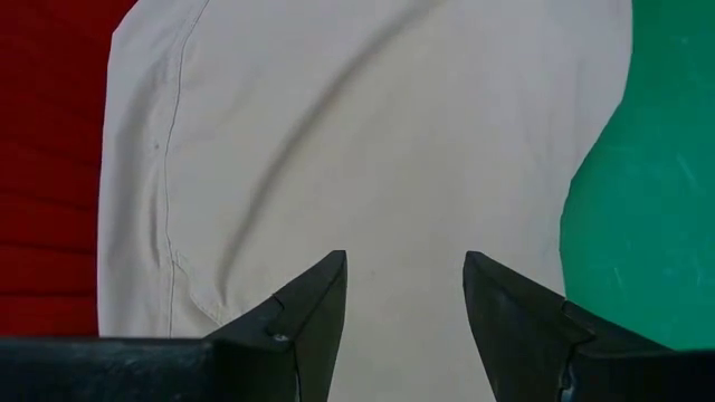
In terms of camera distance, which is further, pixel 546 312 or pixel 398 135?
pixel 398 135

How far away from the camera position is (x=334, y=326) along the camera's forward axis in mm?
87

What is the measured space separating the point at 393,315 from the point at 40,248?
9.69 inches

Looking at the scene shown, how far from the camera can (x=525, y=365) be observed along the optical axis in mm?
68

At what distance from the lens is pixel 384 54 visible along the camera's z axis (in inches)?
9.66

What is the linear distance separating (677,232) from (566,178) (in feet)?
0.21

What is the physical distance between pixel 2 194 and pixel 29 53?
9.2cm

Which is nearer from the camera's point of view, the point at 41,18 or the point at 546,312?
the point at 546,312

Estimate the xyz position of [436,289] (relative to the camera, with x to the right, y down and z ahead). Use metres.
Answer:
(0.050, 0.056, 0.239)

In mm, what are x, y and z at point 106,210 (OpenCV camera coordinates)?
(-195, 4, 275)

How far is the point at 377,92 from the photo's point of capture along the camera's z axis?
25.0 centimetres

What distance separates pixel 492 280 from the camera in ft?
0.27

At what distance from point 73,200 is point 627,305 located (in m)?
0.37

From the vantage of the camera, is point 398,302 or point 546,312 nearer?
point 546,312

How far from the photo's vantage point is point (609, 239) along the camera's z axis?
21.6cm

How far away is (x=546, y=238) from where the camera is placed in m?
0.23

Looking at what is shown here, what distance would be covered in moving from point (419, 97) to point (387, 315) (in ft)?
0.49

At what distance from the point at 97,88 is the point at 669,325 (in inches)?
15.88

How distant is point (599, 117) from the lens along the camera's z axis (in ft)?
0.75

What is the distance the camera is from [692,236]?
0.665 ft

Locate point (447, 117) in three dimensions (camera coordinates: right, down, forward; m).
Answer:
(0.058, -0.058, 0.242)
